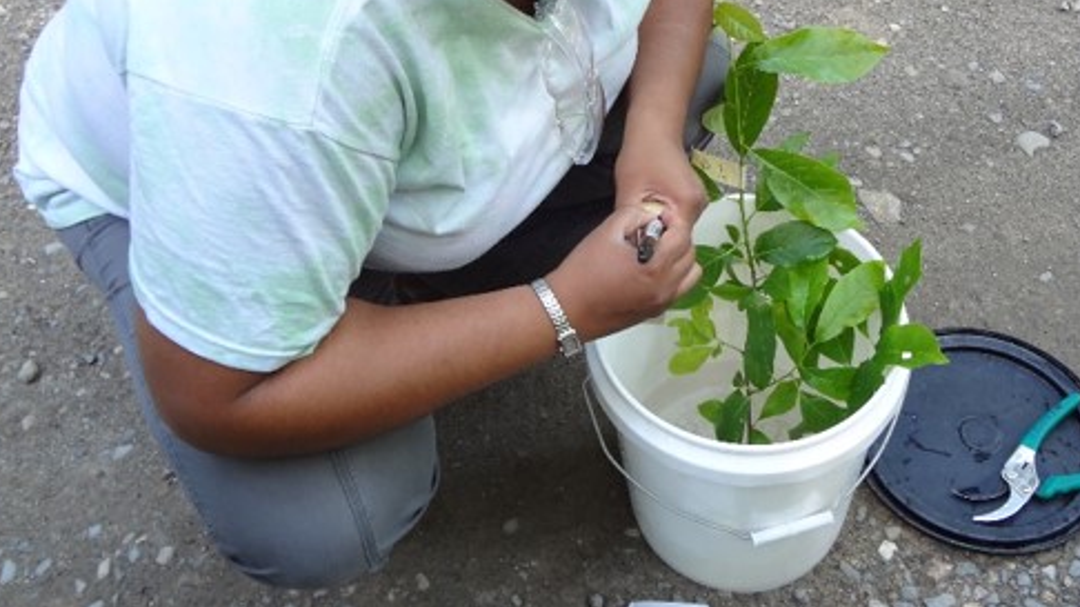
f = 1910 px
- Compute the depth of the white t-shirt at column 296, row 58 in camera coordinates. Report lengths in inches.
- It's about 60.8 in away.
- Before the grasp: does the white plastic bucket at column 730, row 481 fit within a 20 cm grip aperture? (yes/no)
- No
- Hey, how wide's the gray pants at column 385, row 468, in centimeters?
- My estimate is 39.8 cm.
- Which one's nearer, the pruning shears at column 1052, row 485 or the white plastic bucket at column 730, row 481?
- The white plastic bucket is nearer.
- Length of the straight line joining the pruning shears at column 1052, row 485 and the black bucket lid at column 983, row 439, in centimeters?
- Just about 9.7 cm.
